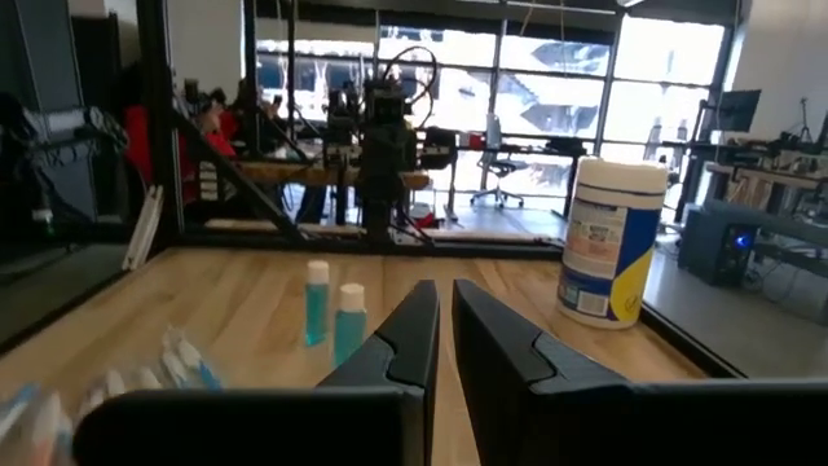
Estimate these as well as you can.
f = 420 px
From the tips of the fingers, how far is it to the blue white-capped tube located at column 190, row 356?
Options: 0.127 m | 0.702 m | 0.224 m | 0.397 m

0.397 m

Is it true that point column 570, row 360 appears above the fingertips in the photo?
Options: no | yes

no

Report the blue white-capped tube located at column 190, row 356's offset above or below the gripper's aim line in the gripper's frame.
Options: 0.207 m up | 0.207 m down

0.207 m down

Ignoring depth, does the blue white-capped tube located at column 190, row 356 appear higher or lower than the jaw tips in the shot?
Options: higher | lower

lower

